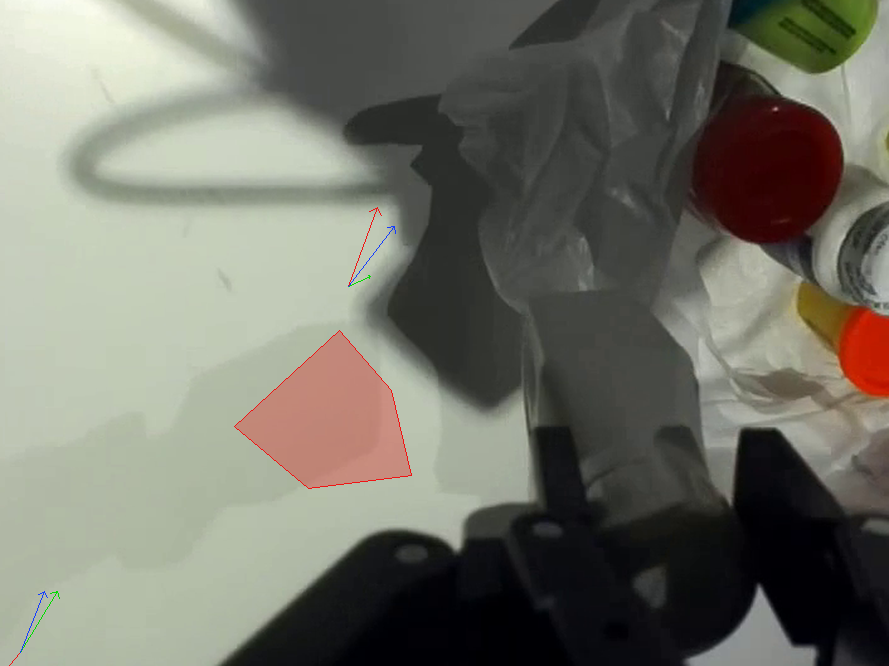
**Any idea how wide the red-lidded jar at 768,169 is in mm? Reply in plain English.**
The real-world width of the red-lidded jar at 768,169 is close to 45 millimeters.

